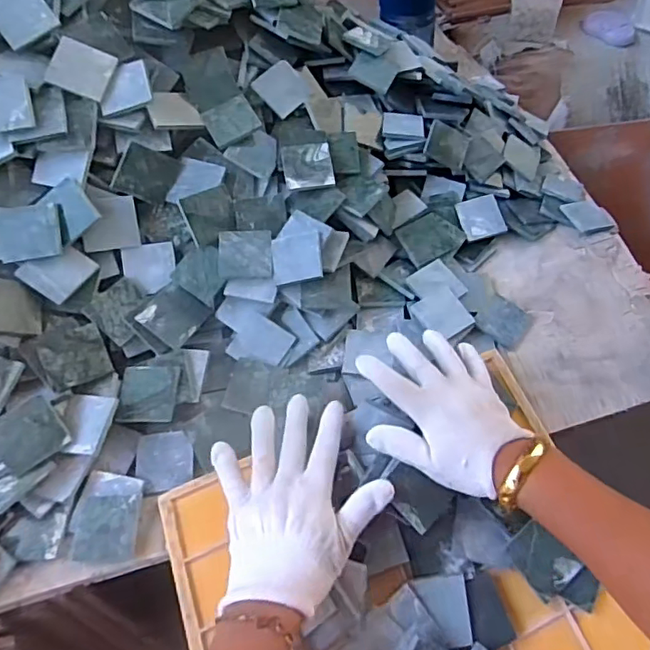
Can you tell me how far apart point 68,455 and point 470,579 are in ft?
1.180

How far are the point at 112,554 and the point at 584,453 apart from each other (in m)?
0.777

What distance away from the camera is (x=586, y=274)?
0.594 m

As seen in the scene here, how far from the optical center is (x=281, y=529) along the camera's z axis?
16.38 inches

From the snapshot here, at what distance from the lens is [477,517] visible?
46.0cm

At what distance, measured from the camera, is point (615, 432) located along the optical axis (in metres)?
0.951

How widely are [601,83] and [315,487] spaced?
918 mm

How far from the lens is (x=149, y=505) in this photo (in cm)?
53.5

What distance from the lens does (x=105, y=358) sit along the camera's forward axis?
57.0cm

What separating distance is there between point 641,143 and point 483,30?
1.218ft

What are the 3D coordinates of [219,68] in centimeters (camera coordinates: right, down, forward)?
(-11.2, -28.1, 61.0)

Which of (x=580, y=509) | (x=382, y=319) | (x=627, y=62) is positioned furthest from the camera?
(x=627, y=62)

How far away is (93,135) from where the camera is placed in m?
0.562

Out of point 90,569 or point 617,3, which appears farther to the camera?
point 617,3

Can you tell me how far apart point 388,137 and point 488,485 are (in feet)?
1.371

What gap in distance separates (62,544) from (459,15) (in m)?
1.035

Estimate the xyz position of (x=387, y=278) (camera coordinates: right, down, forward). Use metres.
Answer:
(0.070, -0.052, 0.597)

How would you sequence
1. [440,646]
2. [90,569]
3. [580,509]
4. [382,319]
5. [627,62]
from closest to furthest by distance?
[580,509]
[440,646]
[90,569]
[382,319]
[627,62]

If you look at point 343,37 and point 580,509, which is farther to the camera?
point 343,37

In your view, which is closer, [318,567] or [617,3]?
[318,567]

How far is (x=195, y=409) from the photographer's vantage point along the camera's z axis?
562 millimetres

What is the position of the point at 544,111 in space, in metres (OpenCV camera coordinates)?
(0.398, -0.387, 0.936)

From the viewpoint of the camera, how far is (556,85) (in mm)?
929
